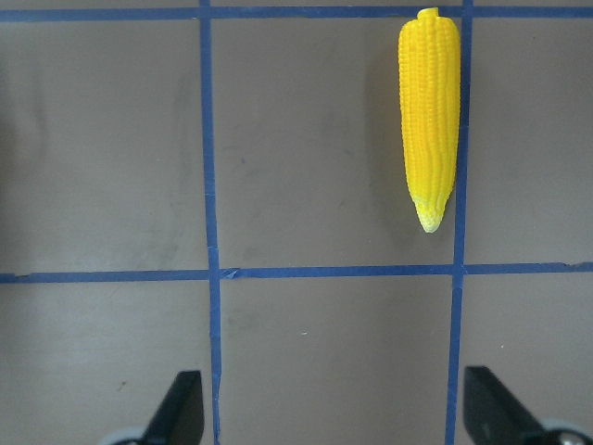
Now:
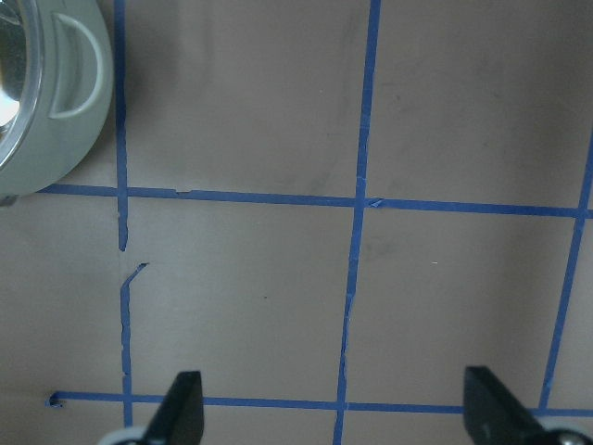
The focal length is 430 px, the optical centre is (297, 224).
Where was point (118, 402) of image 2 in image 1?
out of view
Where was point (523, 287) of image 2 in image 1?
[406, 354]
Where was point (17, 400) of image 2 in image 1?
out of view
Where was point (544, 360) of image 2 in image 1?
[441, 431]
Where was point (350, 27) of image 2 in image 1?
[182, 92]
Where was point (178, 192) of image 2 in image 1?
[16, 275]
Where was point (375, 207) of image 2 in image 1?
[232, 278]
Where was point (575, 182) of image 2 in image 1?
[446, 237]
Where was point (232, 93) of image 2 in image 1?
[63, 168]
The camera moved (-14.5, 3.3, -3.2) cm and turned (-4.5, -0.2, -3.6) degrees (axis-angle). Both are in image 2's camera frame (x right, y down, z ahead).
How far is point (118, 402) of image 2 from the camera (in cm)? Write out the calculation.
Match in image 1: out of view, so can't triangulate
Depth by eye ≈ 49.2 cm
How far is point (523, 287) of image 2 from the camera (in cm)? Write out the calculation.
Match in image 1: (406, 354)
Lens distortion: small
Corrected for the turn = (406, 354) rotated by (4.5, 0.2, 3.6) degrees = (398, 324)
Shift in x = 398 - 523 = -125 px
Pixels from centre = 398 - 297 = 101 px
Depth = (focal length · move right - pixels from centre · move ahead) / shift = (430 · (-14.5) - 101 · (-3.2)) / (-125) = (-6235 - (-323.2)) / (-125) = -5911.8 / (-125) = 47.3 cm
